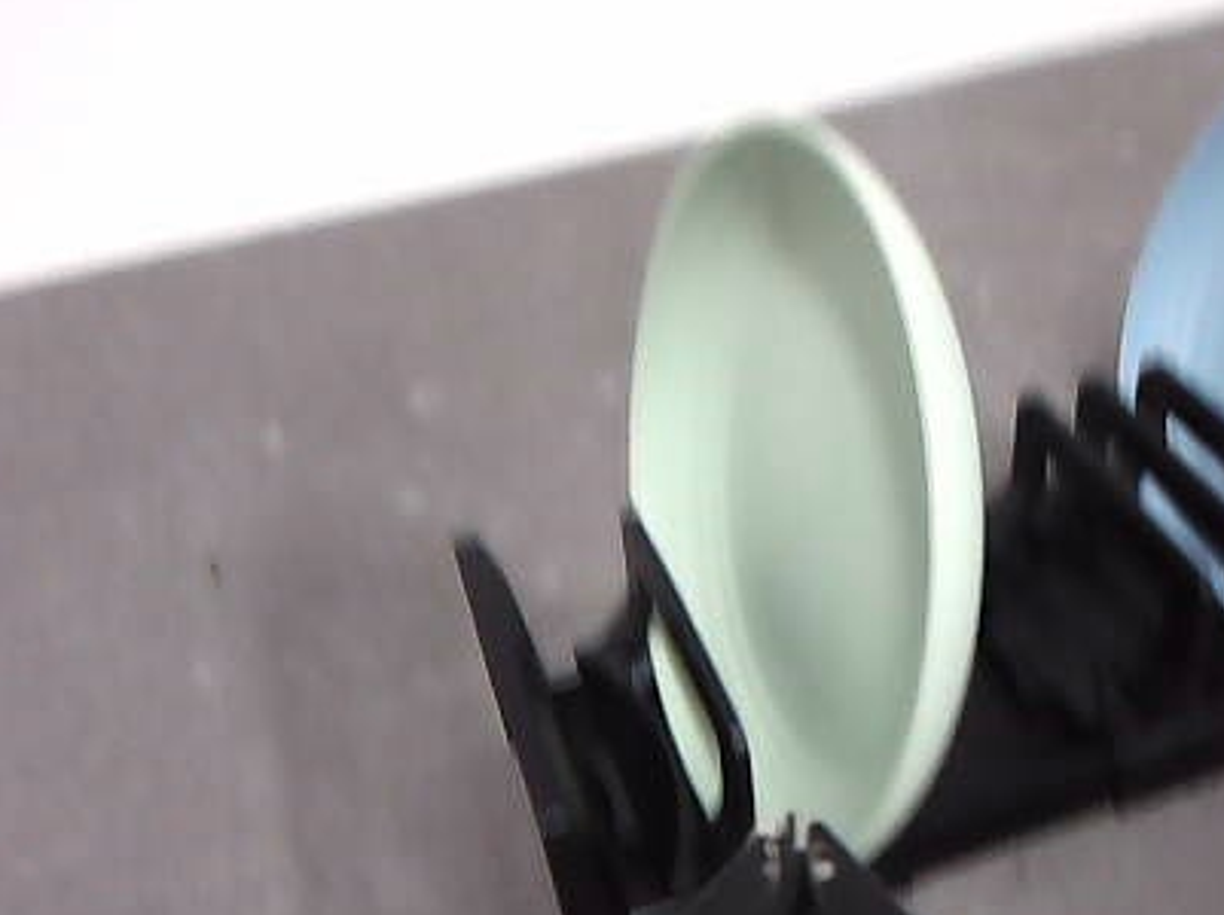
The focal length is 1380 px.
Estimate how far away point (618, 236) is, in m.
0.710
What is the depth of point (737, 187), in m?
0.386
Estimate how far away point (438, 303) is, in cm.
67.3
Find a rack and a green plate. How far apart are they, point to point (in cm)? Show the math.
Rack: at (1143, 638), depth ≈ 43.2 cm
Green plate: at (810, 489), depth ≈ 39.2 cm
Offset in the image plane ≈ 11.3 cm
Depth offset = 43.2 - 39.2 = 4.0 cm
Straight-line distance = sqrt(offset in the image plane^2 + depth offset^2) = sqrt(11.3^2 + 4.0^2) = 12.0 cm
